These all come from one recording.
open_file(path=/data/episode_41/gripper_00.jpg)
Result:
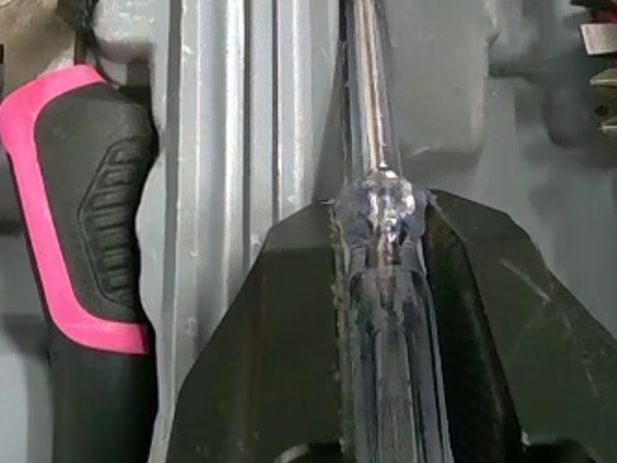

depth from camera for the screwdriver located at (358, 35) 10.9 cm
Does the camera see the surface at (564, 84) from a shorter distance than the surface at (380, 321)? no
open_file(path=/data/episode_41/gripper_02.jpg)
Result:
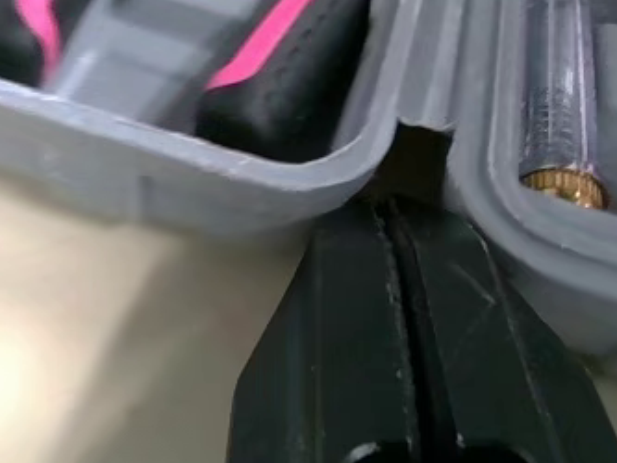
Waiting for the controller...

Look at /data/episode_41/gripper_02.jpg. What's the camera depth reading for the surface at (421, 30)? 9.8 cm
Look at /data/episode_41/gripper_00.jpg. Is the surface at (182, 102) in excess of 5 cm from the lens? yes
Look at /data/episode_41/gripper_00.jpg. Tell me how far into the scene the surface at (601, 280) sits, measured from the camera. 11.3 cm
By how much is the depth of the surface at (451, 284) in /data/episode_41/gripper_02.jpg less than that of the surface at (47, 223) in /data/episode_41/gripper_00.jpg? 2.5 cm
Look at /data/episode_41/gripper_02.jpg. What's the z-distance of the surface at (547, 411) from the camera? 6.1 cm
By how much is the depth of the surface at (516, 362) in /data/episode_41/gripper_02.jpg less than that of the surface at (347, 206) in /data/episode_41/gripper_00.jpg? 3.1 cm
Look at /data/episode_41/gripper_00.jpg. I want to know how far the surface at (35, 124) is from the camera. 10.2 cm
